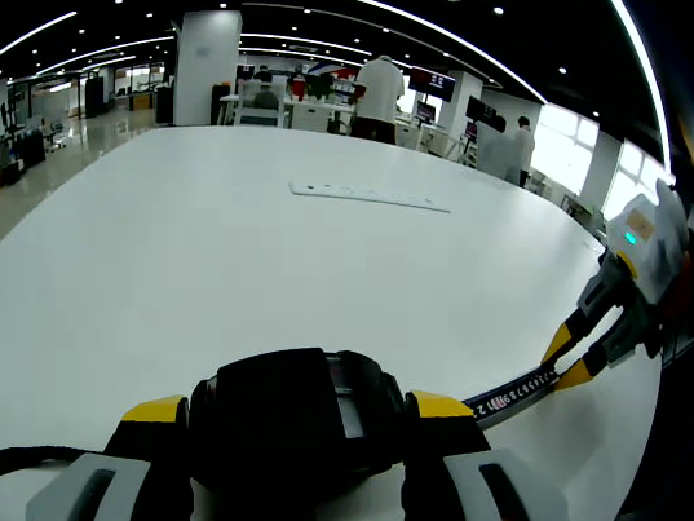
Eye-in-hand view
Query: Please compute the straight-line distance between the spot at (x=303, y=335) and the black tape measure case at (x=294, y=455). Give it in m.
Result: 0.129 metres
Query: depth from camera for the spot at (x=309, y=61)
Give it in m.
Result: 5.229 metres
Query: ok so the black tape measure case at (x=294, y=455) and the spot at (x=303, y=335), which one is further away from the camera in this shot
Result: the spot at (x=303, y=335)
